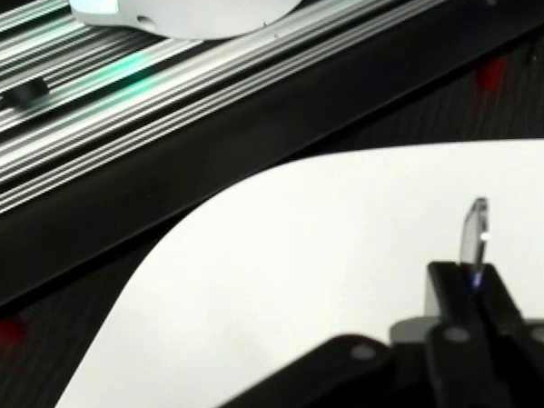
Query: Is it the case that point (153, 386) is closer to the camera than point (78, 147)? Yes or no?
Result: Yes.
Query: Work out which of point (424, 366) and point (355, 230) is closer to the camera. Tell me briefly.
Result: Between point (424, 366) and point (355, 230), the one more in the foreground is point (424, 366).
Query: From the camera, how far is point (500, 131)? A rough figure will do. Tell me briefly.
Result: The distance between the lens and point (500, 131) is 1.29 metres.
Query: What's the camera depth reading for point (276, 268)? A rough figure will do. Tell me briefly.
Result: The distance between the lens and point (276, 268) is 0.37 metres.
